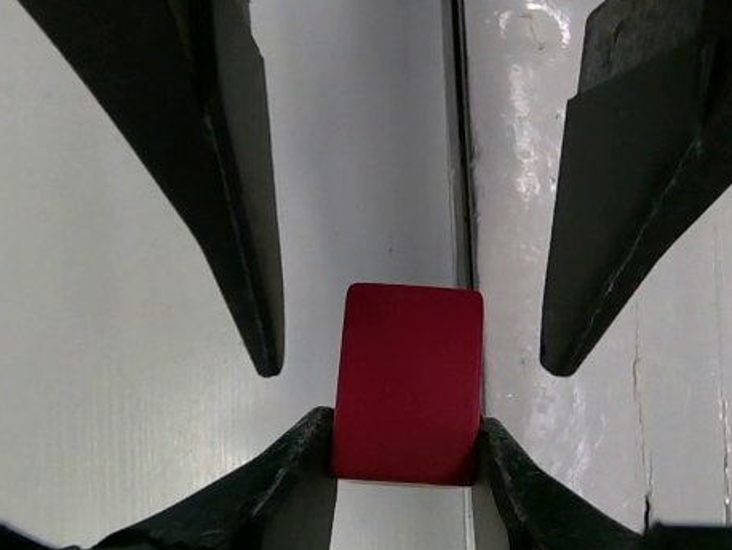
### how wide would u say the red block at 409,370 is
Approximately 3.0 centimetres

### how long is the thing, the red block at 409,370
Approximately 4.2 centimetres

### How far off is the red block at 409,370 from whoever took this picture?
Approximately 13.2 centimetres

